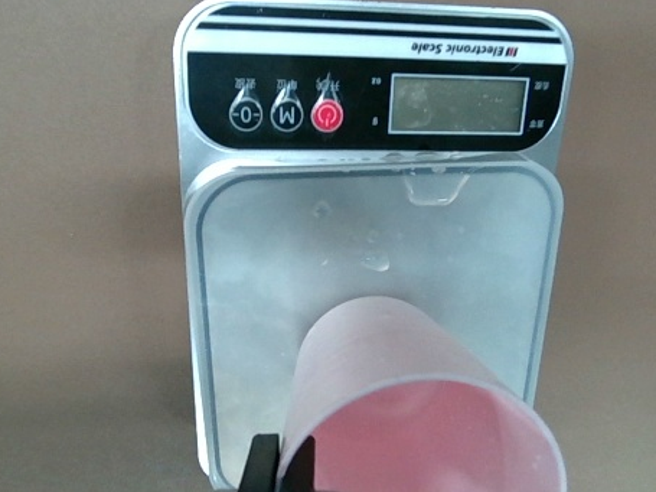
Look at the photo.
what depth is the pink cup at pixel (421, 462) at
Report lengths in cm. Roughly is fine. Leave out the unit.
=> 19
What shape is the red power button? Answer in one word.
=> Round
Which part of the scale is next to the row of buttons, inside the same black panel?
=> The display screen
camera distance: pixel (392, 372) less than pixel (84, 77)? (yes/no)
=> yes
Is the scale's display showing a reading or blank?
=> It is blank
